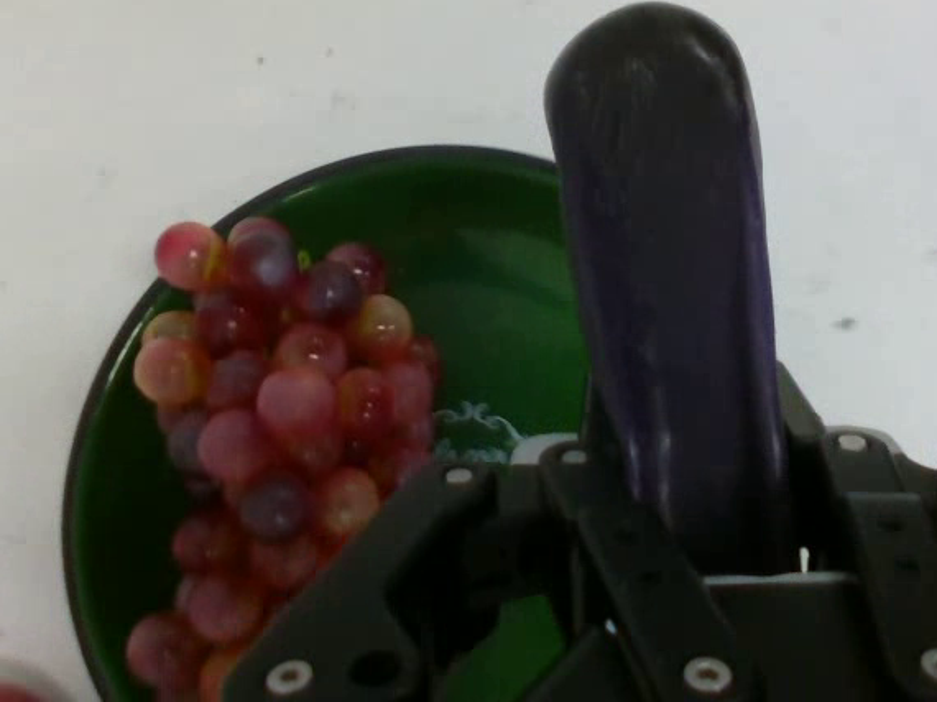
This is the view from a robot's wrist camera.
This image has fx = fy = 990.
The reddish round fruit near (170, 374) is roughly 2 centimeters across.
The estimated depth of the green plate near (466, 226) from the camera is 34 centimeters.
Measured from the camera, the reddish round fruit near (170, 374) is 29 centimeters away.
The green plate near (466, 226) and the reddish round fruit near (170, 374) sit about 11 centimeters from each other.
